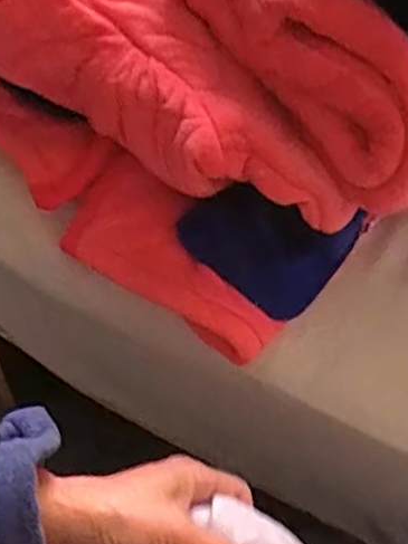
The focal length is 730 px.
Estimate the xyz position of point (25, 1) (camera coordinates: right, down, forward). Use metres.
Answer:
(-0.117, -0.176, 0.494)

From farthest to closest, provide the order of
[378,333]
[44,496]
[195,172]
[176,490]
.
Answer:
[378,333], [195,172], [176,490], [44,496]

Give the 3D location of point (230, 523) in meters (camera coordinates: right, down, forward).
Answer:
(0.016, 0.150, 0.423)

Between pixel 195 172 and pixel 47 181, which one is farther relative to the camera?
pixel 47 181

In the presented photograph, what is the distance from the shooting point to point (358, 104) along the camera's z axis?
44.0 cm

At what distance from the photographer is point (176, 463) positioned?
42.9cm

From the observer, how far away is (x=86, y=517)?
0.382m

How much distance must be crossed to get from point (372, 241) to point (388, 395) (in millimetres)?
126

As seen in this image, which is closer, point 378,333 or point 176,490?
point 176,490

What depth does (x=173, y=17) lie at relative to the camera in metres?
0.519

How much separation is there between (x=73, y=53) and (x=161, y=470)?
28.5 centimetres

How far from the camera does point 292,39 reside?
1.513 feet

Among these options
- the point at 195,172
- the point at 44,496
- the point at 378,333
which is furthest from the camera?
the point at 378,333

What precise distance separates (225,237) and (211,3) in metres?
0.160

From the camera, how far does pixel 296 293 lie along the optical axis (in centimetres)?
51.6

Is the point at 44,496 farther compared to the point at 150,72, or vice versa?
the point at 150,72

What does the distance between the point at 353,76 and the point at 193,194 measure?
137mm

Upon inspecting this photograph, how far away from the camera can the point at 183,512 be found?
418 millimetres

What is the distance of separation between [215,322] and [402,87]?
0.638 feet

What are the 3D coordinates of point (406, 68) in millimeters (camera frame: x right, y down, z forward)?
(116, -116, 429)

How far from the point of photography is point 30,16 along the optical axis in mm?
499

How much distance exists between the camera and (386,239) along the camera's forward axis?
0.578 metres

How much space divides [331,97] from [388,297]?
0.169 meters
